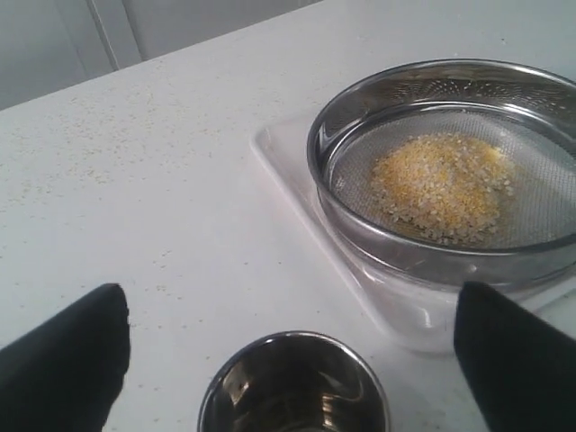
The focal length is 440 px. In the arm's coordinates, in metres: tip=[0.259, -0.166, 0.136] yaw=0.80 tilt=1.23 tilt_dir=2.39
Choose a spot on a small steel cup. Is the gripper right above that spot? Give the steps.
Small steel cup: pixel (293, 386)
Where the gripper would land: below the picture
Gap right in the picture: about -0.006 m
Gap up in the picture: about 0.026 m
Picture right, in the arm's axes = (cos(yaw), sin(yaw)) = (cos(0.80), sin(0.80)) = (0.697, 0.717)
Picture up, in the arm's axes = (-sin(yaw), cos(yaw)) = (-0.717, 0.697)
Move = gap right * picture right + gap up * picture up = -0.006 * (0.697, 0.717) + 0.026 * (-0.717, 0.697) = (-0.023, 0.014) m
New position = tip + move = (0.259, -0.166) + (-0.023, 0.014) = (0.236, -0.152) m
Length of the move = sqrt((-0.023)^2 + 0.014^2) = 0.027 m
Lined up (within 0.02 m)? 0.027 >= 0.02, so no
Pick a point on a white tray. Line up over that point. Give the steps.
White tray: pixel (297, 171)
Where the gripper would land: below the picture
Gap right in the picture: about -0.002 m
Gap up in the picture: about 0.228 m
Picture right, in the arm's axes = (cos(yaw), sin(yaw)) = (cos(0.80), sin(0.80)) = (0.697, 0.717)
Picture up, in the arm's axes = (-sin(yaw), cos(yaw)) = (-0.717, 0.697)
Move = gap right * picture right + gap up * picture up = -0.002 * (0.697, 0.717) + 0.228 * (-0.717, 0.697) = (-0.165, 0.157) m
New position = tip + move = (0.259, -0.166) + (-0.165, 0.157) = (0.094, -0.009) m
Length of the move = sqrt((-0.165)^2 + 0.157^2) = 0.228 m
Already lined up (within 0.02 m)? 0.228 >= 0.02, so no
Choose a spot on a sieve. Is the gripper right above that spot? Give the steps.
Sieve: pixel (431, 256)
Where the gripper would land: below the picture
Gap right in the picture: about 0.074 m
Gap up in the picture: about 0.099 m
Picture right, in the arm's axes = (cos(yaw), sin(yaw)) = (cos(0.80), sin(0.80)) = (0.697, 0.717)
Picture up, in the arm's axes = (-sin(yaw), cos(yaw)) = (-0.717, 0.697)
Move = gap right * picture right + gap up * picture up = 0.074 * (0.697, 0.717) + 0.099 * (-0.717, 0.697) = (-0.019, 0.122) m
New position = tip + move = (0.259, -0.166) + (-0.019, 0.122) = (0.240, -0.044) m
Length of the move = sqrt((-0.019)^2 + 0.122^2) = 0.123 m
Lined up (within 0.02 m)? 0.123 >= 0.02, so no
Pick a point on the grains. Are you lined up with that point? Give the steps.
Grains: pixel (440, 184)
Where the gripper would land: below the picture
Gap right in the picture: about 0.101 m
Gap up in the picture: about 0.179 m
Picture right, in the arm's axes = (cos(yaw), sin(yaw)) = (cos(0.80), sin(0.80)) = (0.697, 0.717)
Picture up, in the arm's axes = (-sin(yaw), cos(yaw)) = (-0.717, 0.697)
Move = gap right * picture right + gap up * picture up = 0.101 * (0.697, 0.717) + 0.179 * (-0.717, 0.697) = (-0.058, 0.197) m
New position = tip + move = (0.259, -0.166) + (-0.058, 0.197) = (0.201, 0.031) m
Length of the move = sqrt((-0.058)^2 + 0.197^2) = 0.205 m
Lined up (within 0.02 m)? 0.205 >= 0.02, so no
